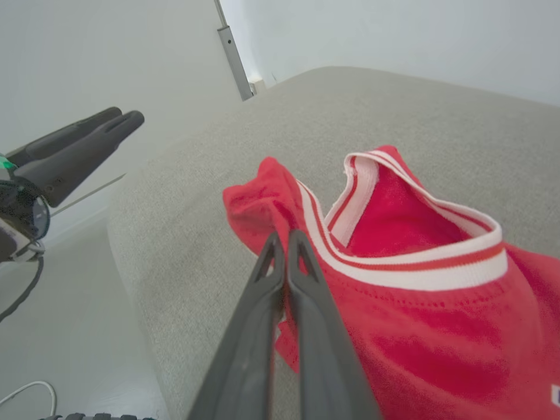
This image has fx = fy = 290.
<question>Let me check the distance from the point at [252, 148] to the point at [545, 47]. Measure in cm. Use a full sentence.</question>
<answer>The direct distance between the point at [252, 148] and the point at [545, 47] works out to 45.7cm.</answer>
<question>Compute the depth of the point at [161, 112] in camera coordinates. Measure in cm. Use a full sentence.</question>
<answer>The camera sees the point at [161, 112] at a depth of 116.8cm.</answer>
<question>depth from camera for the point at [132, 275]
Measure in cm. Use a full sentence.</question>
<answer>The distance between the lens and the point at [132, 275] is 29.9cm.</answer>
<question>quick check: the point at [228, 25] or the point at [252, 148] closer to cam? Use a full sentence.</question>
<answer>The point at [228, 25] and the point at [252, 148] differ in depth, and the closer of them is the point at [252, 148].</answer>
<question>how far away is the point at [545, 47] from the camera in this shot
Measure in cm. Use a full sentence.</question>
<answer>The distance from the camera to the point at [545, 47] is 39.8cm.</answer>
